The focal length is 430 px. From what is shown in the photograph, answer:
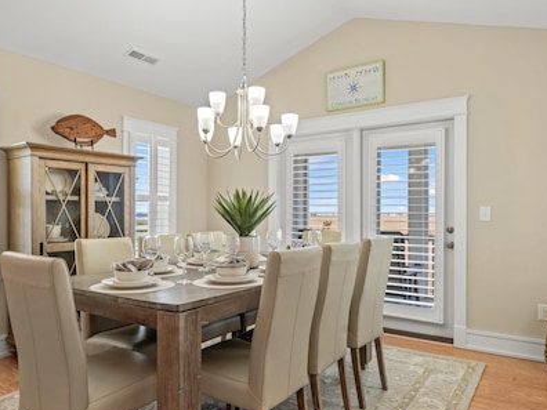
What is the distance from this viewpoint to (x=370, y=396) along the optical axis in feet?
8.82

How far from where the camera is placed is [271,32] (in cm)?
414

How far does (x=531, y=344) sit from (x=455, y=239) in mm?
975

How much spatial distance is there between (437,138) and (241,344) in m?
2.75

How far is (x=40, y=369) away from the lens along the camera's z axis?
1539mm

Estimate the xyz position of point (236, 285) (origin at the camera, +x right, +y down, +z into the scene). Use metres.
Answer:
(-0.17, 0.38, 2.00)

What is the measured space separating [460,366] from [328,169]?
7.26 feet

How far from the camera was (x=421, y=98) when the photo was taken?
3.94 meters

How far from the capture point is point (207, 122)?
281 cm

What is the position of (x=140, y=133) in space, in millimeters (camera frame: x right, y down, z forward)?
(-1392, -744, 4438)

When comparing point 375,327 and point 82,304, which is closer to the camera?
point 82,304

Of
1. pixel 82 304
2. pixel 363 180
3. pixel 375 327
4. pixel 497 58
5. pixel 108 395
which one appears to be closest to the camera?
pixel 108 395

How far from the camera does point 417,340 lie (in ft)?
12.8

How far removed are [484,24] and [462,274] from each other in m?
2.07

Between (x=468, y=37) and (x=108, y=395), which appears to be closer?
(x=108, y=395)

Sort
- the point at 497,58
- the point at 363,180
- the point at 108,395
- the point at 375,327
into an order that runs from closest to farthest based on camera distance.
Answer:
the point at 108,395
the point at 375,327
the point at 497,58
the point at 363,180

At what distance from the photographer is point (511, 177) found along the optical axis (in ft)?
11.6

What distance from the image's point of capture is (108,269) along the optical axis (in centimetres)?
267

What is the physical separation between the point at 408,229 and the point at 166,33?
280 cm

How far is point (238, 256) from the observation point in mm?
2237

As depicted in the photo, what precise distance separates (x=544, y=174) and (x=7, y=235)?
4213mm

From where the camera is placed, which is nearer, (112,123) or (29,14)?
(29,14)

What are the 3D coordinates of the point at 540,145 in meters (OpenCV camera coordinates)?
(2.05, -0.45, 3.43)
